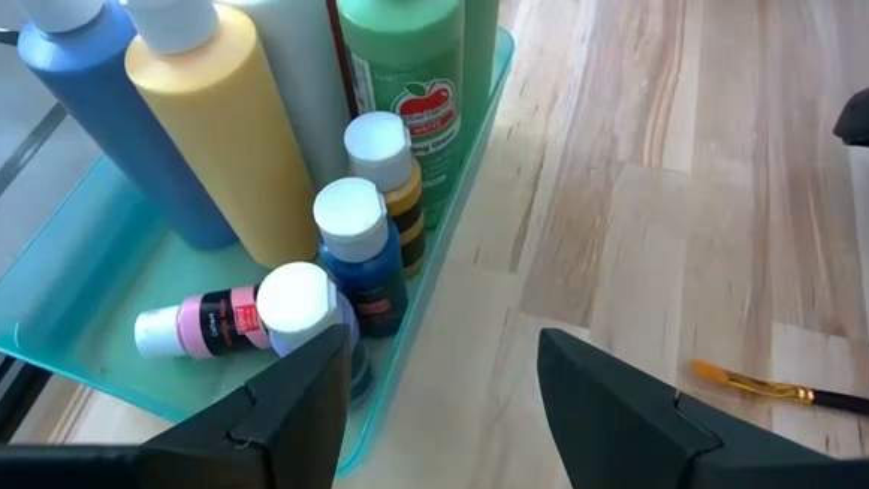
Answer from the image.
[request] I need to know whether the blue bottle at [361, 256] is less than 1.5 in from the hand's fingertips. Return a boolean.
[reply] false
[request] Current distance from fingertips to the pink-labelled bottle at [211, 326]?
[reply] about 6.4 in
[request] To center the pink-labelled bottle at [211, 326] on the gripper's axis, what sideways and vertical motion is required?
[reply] left by 4.1 in, down by 1.9 in
